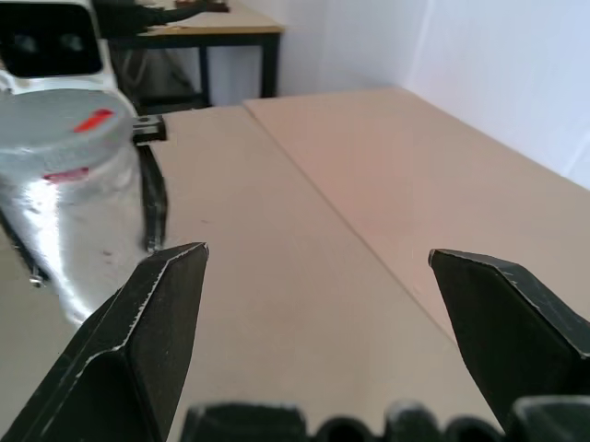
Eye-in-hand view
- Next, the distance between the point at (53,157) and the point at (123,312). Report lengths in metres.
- 0.070 metres
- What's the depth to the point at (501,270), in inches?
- 2.9 inches
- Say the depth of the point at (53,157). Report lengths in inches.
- 4.2 inches
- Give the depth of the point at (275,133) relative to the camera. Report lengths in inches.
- 24.6 inches
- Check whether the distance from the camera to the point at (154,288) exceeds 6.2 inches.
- no
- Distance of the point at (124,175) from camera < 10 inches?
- yes
